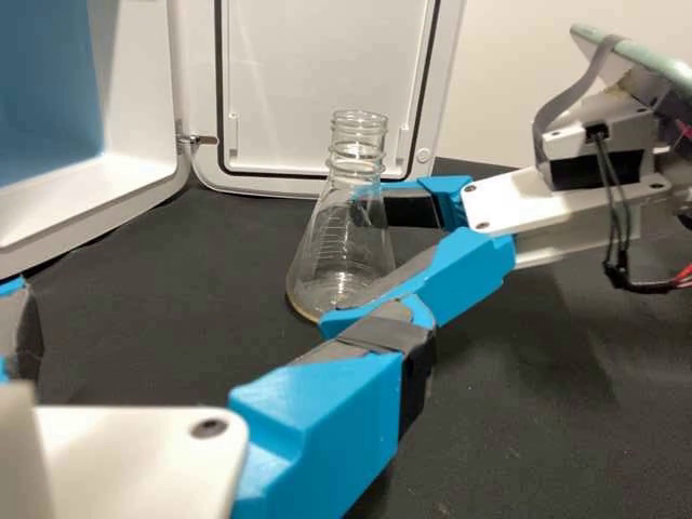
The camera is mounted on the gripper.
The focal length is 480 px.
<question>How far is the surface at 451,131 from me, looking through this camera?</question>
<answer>Its depth is about 70.1 cm.</answer>
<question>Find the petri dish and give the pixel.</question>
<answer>I can't spot any petri dish.</answer>
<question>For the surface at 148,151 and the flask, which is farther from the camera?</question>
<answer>It's the surface at 148,151.</answer>
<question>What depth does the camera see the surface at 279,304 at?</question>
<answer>About 34.1 cm.</answer>
